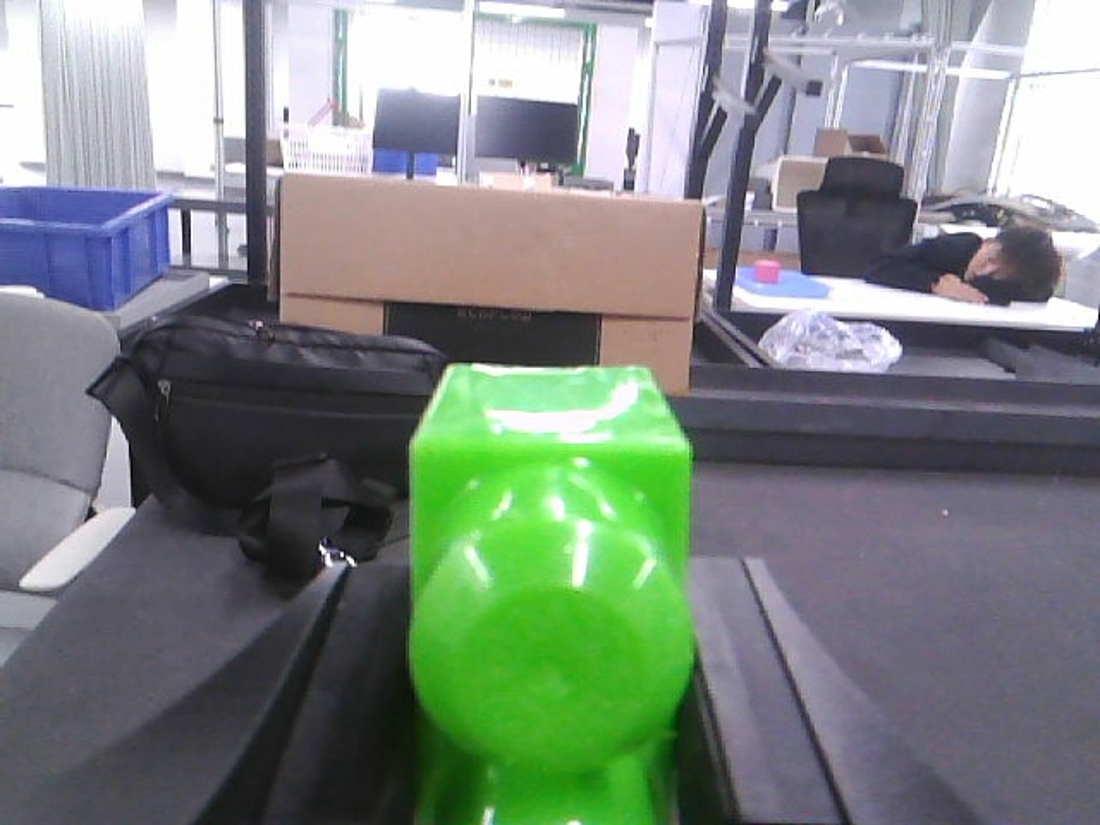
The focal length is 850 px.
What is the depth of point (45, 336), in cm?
114.8
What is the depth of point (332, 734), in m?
0.081
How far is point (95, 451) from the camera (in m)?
1.142
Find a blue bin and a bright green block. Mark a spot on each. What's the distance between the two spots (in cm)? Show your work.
Blue bin: at (78, 241), depth ≈ 143.6 cm
Bright green block: at (550, 516), depth ≈ 8.4 cm
Gap across the image ≈ 78.8 cm
Depth gap = 143.6 - 8.4 = 135.2 cm
Distance = sqrt(gap across the image^2 + depth gap^2) = sqrt(78.8^2 + 135.2^2) = 156.5 cm
